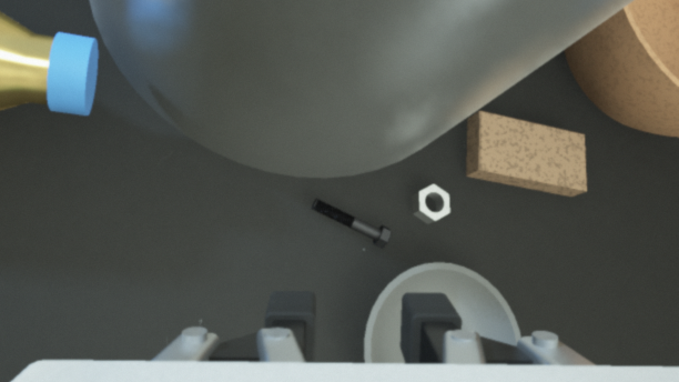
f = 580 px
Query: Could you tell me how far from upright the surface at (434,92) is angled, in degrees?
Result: 0°
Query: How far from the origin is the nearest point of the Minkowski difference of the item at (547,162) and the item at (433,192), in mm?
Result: 20 mm
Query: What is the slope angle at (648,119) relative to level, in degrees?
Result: 72°
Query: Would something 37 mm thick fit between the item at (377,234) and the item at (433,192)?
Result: no
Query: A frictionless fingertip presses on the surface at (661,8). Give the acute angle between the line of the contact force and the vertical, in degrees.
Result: 0°
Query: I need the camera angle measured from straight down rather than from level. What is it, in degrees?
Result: 24°
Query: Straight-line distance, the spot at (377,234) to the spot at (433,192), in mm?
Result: 38 mm
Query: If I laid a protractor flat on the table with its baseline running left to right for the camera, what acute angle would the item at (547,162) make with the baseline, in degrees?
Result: 5°
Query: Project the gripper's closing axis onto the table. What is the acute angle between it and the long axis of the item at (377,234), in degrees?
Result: 22°
